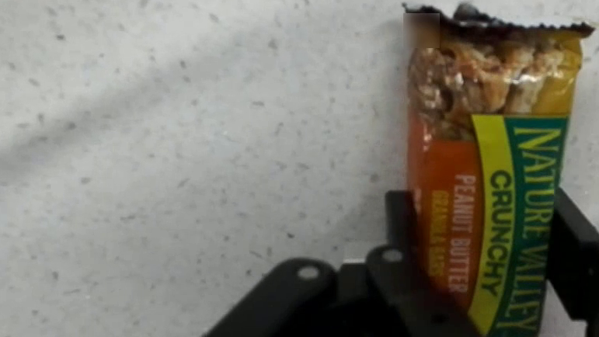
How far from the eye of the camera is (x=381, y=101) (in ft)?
0.54

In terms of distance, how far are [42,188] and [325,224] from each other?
85mm

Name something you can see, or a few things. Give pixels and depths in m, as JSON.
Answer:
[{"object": "orange-and-green wrapped granola bar", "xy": [492, 163], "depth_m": 0.133}]

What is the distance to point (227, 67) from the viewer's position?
0.16 metres

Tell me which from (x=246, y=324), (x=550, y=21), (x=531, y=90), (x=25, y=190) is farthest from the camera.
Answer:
(x=25, y=190)

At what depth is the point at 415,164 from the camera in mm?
146

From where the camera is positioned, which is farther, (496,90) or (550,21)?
(550,21)

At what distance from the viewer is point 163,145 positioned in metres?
0.17

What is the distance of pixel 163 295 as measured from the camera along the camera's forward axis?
189 millimetres

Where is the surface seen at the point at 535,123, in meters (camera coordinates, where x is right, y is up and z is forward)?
(0.056, 0.011, 0.128)

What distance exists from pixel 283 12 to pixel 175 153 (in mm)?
52

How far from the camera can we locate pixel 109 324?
19.4 centimetres

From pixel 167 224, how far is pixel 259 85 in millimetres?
53

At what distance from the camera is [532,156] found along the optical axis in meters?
0.13

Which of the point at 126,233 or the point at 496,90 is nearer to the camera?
the point at 496,90

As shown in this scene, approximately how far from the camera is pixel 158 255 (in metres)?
0.18

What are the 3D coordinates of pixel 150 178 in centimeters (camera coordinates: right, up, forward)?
(-4.4, -0.3, 17.6)

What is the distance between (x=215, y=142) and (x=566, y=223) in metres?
0.10
